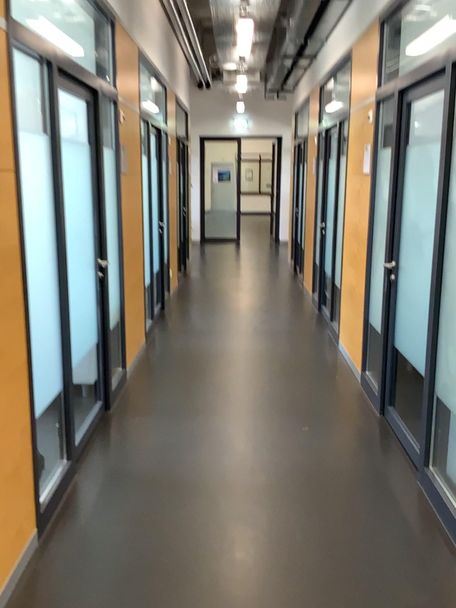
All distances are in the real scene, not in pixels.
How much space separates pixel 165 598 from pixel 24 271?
1.38 m

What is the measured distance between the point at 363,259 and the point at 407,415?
130 centimetres

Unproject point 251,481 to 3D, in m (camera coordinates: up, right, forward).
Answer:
(-0.92, 0.12, 3.30)

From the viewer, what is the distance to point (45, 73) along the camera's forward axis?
2940mm

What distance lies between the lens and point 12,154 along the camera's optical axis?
7.82ft

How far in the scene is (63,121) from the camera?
10.8 feet

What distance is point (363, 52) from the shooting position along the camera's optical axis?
4.68 m

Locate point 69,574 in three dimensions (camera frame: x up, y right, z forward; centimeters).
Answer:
(-107, -63, 252)

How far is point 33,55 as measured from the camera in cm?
265

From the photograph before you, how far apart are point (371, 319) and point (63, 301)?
7.40 feet

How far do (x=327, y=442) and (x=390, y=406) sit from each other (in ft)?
2.52

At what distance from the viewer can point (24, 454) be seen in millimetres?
2574

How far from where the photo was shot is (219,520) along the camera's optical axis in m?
2.93

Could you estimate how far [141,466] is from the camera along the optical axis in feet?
11.3

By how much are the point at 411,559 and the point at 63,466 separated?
5.76 ft

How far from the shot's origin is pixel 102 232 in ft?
13.6

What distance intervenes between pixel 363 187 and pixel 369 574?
2.97 meters

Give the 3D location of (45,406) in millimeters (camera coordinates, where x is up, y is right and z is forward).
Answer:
(-634, -1131, 3925)
